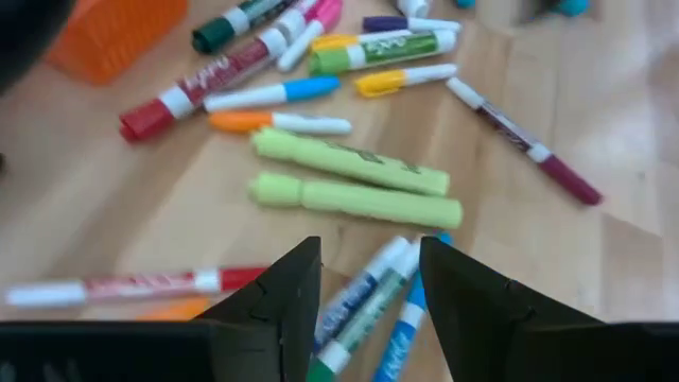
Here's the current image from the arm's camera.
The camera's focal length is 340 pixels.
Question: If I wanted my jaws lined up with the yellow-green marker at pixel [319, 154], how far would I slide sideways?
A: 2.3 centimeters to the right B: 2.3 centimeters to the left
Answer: B: 2.3 centimeters to the left

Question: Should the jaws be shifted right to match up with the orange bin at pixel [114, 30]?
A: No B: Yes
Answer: A: No

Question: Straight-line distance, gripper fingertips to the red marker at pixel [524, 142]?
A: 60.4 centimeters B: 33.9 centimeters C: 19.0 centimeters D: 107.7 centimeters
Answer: C: 19.0 centimeters

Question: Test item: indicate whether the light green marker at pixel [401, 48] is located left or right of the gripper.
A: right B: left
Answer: A: right

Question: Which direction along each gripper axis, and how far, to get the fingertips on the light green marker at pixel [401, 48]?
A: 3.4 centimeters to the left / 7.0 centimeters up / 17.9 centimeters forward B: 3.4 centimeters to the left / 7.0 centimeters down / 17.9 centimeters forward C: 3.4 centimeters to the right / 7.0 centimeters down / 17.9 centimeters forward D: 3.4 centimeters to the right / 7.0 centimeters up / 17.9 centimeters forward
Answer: D: 3.4 centimeters to the right / 7.0 centimeters up / 17.9 centimeters forward

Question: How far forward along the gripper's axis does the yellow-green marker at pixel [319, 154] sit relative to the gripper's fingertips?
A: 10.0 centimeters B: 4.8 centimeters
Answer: A: 10.0 centimeters

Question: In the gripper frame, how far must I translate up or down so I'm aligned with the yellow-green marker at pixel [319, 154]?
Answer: 0.8 centimeters up

